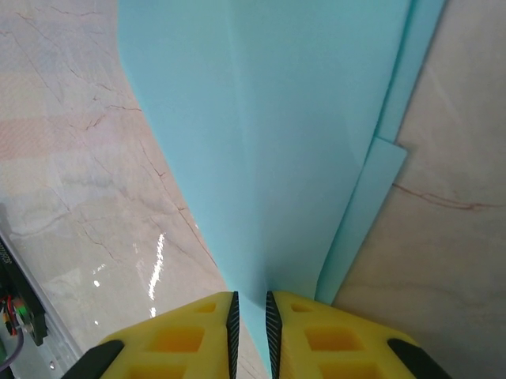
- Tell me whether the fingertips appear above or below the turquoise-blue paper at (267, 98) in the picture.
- below
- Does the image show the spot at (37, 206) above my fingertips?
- yes
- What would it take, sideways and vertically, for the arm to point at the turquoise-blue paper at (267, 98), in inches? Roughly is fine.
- 0 inches right; 2 inches up
